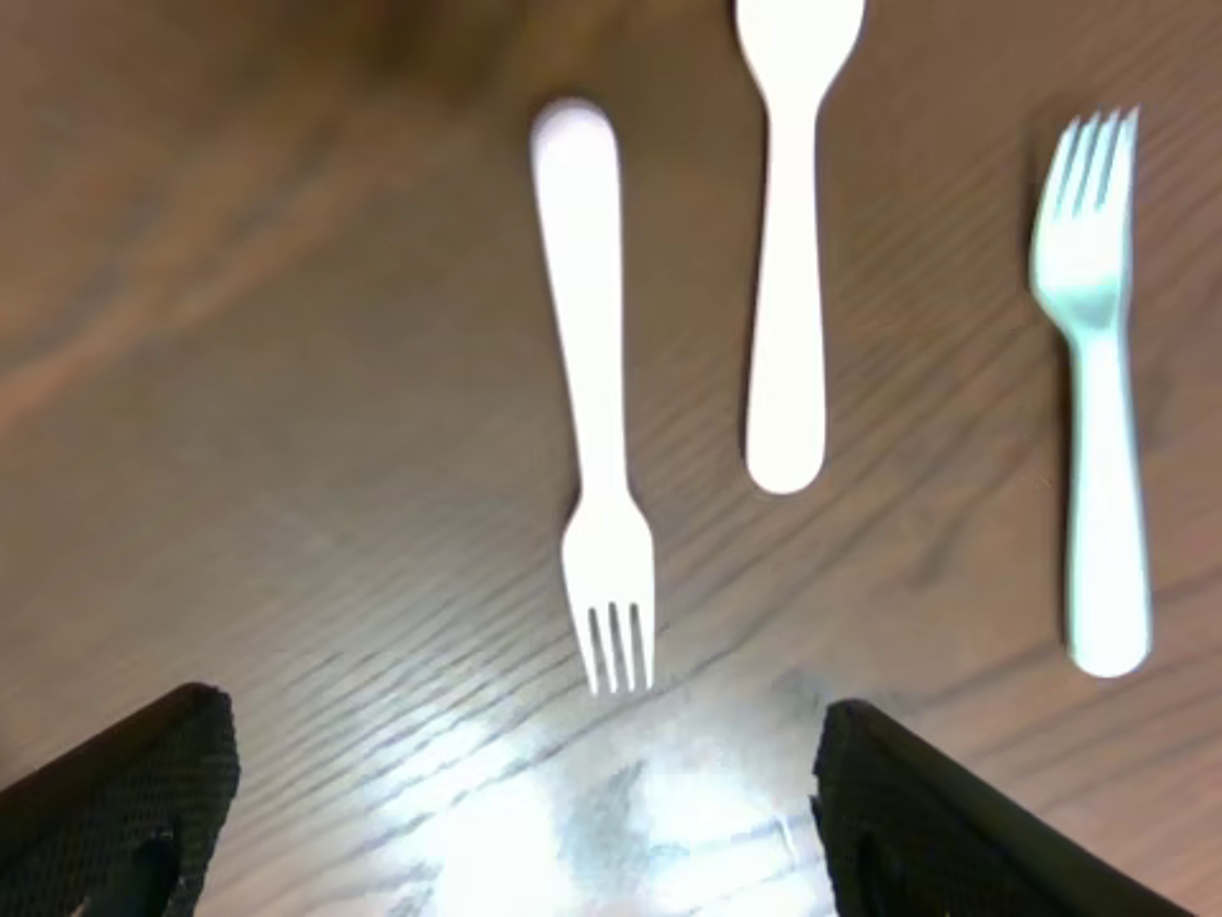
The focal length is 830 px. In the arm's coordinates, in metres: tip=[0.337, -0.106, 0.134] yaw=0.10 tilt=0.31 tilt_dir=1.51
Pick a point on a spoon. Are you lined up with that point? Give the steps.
Spoon: at (785, 419)
Going straight down, the gripper lands at: (496, 517)
Error right in the image ≈ 0.081 m
Error up in the image ≈ 0.029 m
Image right, in the arm's axes = (cos(yaw), sin(yaw)) = (cos(0.10), sin(0.10)) = (0.995, 0.100)
Image up, in the arm's axes = (-sin(yaw), cos(yaw)) = (-0.100, 0.995)
Move = error right · image right + error up · image up = 0.081 · (0.995, 0.100) + 0.029 · (-0.100, 0.995) = (0.078, 0.037) m
Target = tip + move = (0.337, -0.106) + (0.078, 0.037) = (0.415, -0.069) m
Length of the move = √(0.078² + 0.037²) = 0.086 m
Lined up (within 0.02 m)? 0.086 ≥ 0.02, so no
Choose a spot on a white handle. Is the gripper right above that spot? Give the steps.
White handle: at (574, 143)
Going straight down, the gripper lands at: (496, 517)
Error right in the image ≈ 0.020 m
Error up in the image ≈ 0.102 m
Image right, in the arm's axes = (cos(yaw), sin(yaw)) = (cos(0.10), sin(0.10)) = (0.995, 0.100)
Image up, in the arm's axes = (-sin(yaw), cos(yaw)) = (-0.100, 0.995)
Move = error right · image right + error up · image up = 0.020 · (0.995, 0.100) + 0.102 · (-0.100, 0.995) = (0.010, 0.103) m
Target = tip + move = (0.337, -0.106) + (0.010, 0.103) = (0.347, -0.003) m
Length of the move = √(0.010² + 0.103²) = 0.103 m
Lined up (within 0.02 m)? 0.103 ≥ 0.02, so no
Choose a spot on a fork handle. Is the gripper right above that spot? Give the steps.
Fork handle: at (1106, 576)
Going straight down, the gripper lands at: (496, 517)
Error right in the image ≈ 0.180 m
Error up in the image ≈ -0.017 m
Image right, in the arm's axes = (cos(yaw), sin(yaw)) = (cos(0.10), sin(0.10)) = (0.995, 0.100)
Image up, in the arm's axes = (-sin(yaw), cos(yaw)) = (-0.100, 0.995)
Move = error right · image right + error up · image up = 0.180 · (0.995, 0.100) + (-0.017) · (-0.100, 0.995) = (0.181, 0.001) m
Target = tip + move = (0.337, -0.106) + (0.181, 0.001) = (0.518, -0.105) m
Length of the move = √(0.181² + 0.001²) = 0.181 m
Lined up (within 0.02 m)? 0.181 ≥ 0.02, so no
